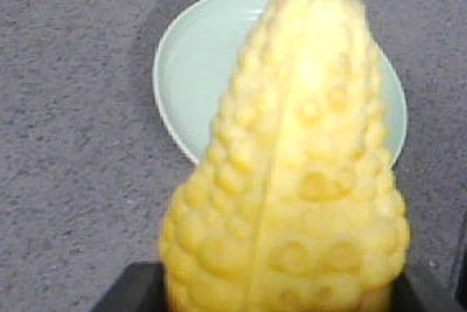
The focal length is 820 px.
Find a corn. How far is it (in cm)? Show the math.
Pixel: (286, 230)
Endpoints: (161, 257), (401, 265)
Span in the image = √((401 − 161)² + (265 − 257)²) = 240 px
Real span ≈ 3.2 cm
Depth = focal length × real span ÷ span in the image = 820 × 3.2 ÷ 240 = 10.9 cm
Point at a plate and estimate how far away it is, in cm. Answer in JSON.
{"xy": [198, 48], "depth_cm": 61.4}
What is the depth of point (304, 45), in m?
0.10
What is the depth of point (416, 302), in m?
0.10
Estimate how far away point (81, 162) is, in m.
0.54
